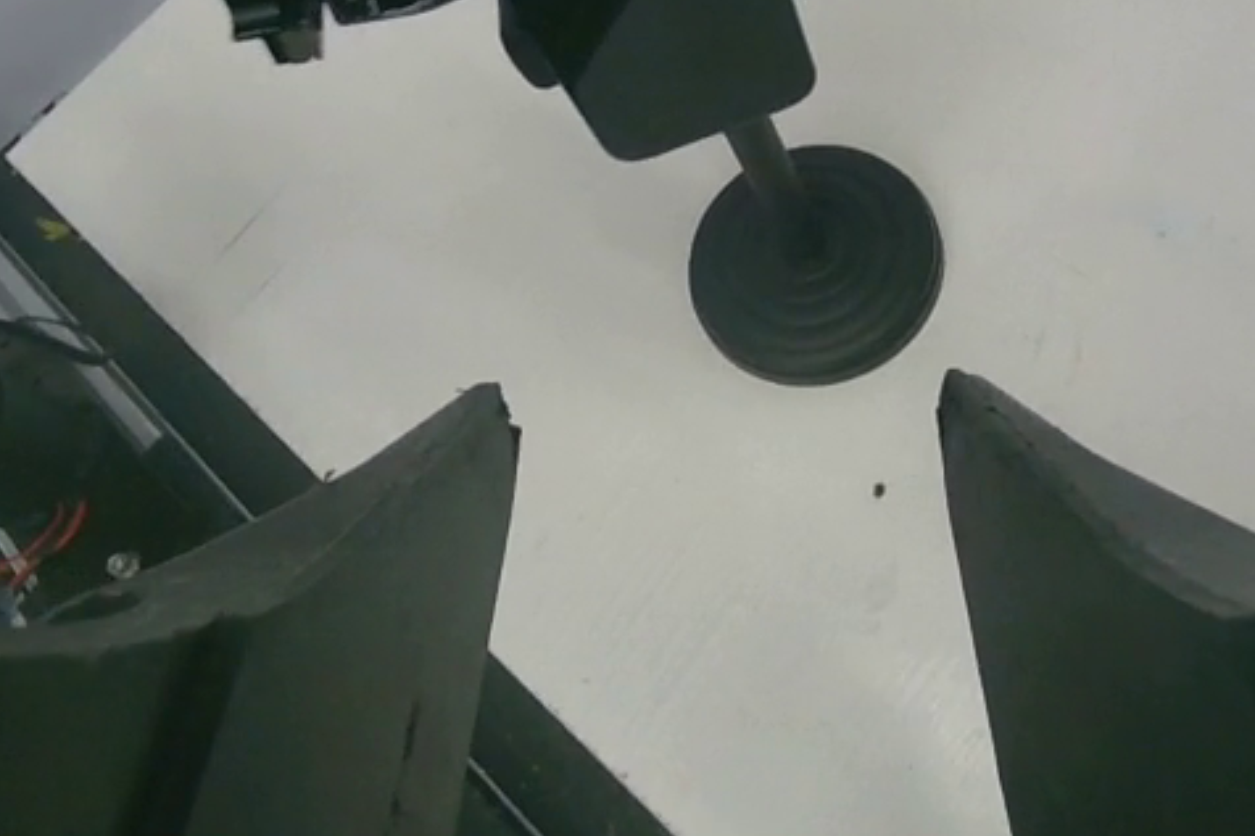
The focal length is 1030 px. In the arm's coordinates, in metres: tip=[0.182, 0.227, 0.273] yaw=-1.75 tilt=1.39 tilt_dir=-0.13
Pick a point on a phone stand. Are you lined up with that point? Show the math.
Phone stand: at (818, 267)
Going straight down, the gripper lands at: (917, 658)
Error right in the image ≈ -0.027 m
Error up in the image ≈ 0.157 m
Image right, in the arm's axes = (cos(yaw), sin(yaw)) = (cos(-1.75), sin(-1.75)) = (-0.178, -0.984)
Image up, in the arm's axes = (-sin(yaw), cos(yaw)) = (0.984, -0.178)
Move = error right × image right + error up × image up = -0.027 × (-0.178, -0.984) + 0.157 × (0.984, -0.178) = (0.159, -0.001) m
New position = tip + move = (0.182, 0.227) + (0.159, -0.001) = (0.341, 0.226) m
Distance to move = √(0.159² + (-0.001)²) = 0.159 m
Lined up (within 0.02 m)? 0.159 ≥ 0.02, so no
